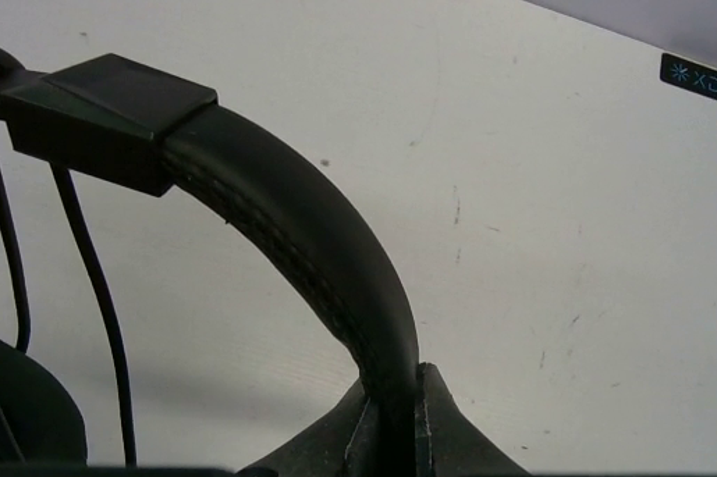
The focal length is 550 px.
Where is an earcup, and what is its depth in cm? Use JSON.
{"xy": [43, 419], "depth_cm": 16.9}
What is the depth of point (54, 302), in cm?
36.9
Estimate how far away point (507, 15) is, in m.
0.49
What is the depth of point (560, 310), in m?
0.44
